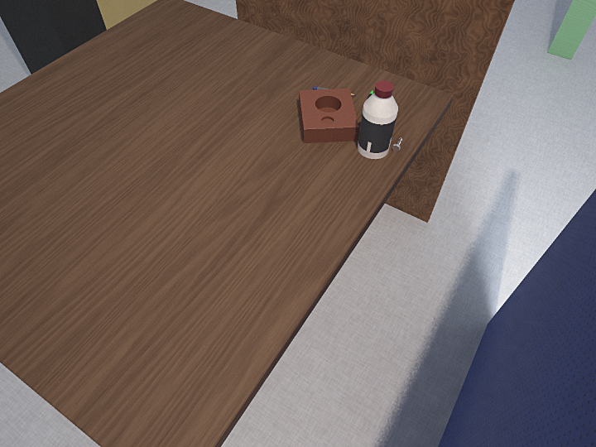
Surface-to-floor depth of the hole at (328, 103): 28 millimetres
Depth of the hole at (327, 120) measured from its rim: 6 millimetres
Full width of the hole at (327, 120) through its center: 23 millimetres
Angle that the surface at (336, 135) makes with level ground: 90 deg
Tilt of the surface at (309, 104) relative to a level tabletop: 0 deg
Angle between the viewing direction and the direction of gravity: 37 deg
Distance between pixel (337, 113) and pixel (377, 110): 119 millimetres
